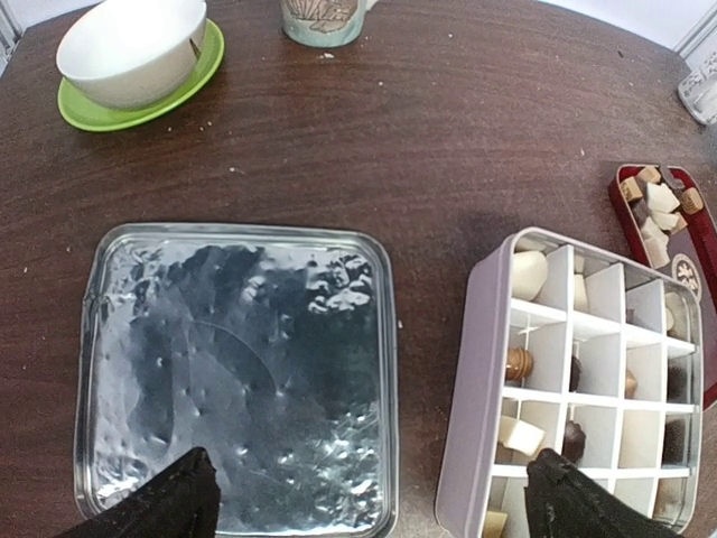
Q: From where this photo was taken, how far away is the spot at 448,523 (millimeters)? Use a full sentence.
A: The spot at 448,523 appears at a camera distance of 174 mm.
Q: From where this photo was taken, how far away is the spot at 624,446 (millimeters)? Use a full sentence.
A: The spot at 624,446 appears at a camera distance of 203 mm.
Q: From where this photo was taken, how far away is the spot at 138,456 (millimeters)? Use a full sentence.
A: The spot at 138,456 appears at a camera distance of 173 mm.
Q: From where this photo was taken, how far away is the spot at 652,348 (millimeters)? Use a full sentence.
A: The spot at 652,348 appears at a camera distance of 208 mm.
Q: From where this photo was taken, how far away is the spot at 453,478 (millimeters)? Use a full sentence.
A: The spot at 453,478 appears at a camera distance of 184 mm.
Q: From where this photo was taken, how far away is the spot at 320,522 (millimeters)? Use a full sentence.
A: The spot at 320,522 appears at a camera distance of 180 mm.
